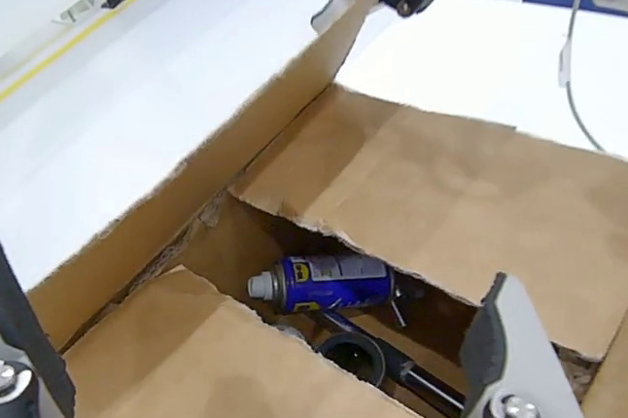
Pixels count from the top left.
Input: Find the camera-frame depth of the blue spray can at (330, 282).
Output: 360 millimeters.
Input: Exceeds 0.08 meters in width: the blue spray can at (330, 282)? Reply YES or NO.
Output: NO.
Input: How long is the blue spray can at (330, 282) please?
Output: 116 millimeters.
